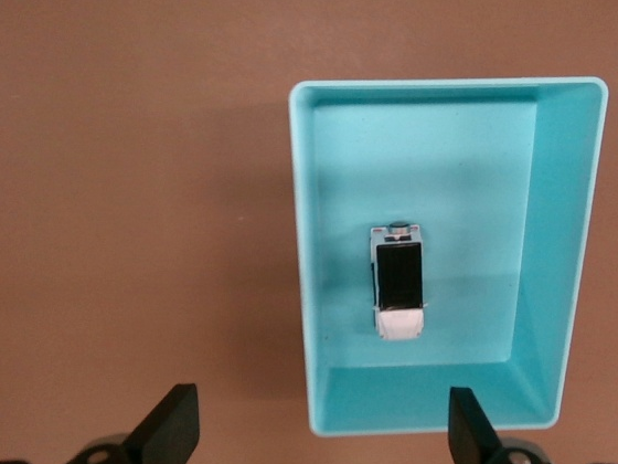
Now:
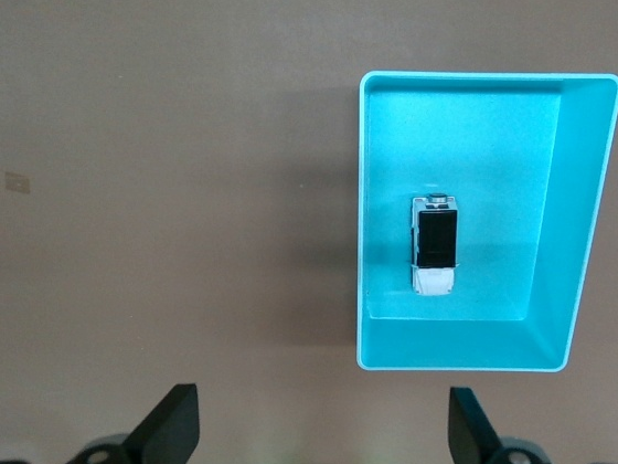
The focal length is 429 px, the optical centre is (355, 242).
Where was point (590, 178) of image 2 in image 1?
[575, 200]
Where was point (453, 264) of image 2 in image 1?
[420, 304]
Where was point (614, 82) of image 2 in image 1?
[597, 86]
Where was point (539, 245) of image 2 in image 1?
[520, 276]
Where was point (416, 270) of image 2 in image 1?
[378, 312]
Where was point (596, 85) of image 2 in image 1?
[577, 91]
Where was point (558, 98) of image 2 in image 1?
[534, 108]
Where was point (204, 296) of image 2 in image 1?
[135, 349]
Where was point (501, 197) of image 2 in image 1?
[474, 222]
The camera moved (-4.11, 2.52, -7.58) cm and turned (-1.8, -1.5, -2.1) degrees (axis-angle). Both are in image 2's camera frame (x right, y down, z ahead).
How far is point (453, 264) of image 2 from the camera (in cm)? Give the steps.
Match in image 1: (420, 304)
Lens distortion: small
Without the rotation = (420, 304) rotated by (1.8, 1.5, 2.1) degrees = (429, 293)
Parallax in y = 293 - 264 = 29 px
Pixels from centre = 293 - 242 = 51 px
Depth = (focal length * move down - pixels from centre * move ahead) / parallax = (429 * 2.52 - 51 * (-7.58)) / 29 = (1081.08 - (-386.58)) / 29 = 1467.66 / 29 = 50.6 cm
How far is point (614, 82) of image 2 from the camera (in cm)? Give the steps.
Match in image 1: (597, 86)
Lens distortion: small
Without the rotation = (597, 86) rotated by (1.8, 1.5, 2.1) degrees = (621, 77)
Parallax in x = 621 - 614 = 7 px, too small to triangulate
Depth by eye ~ 38.8 cm
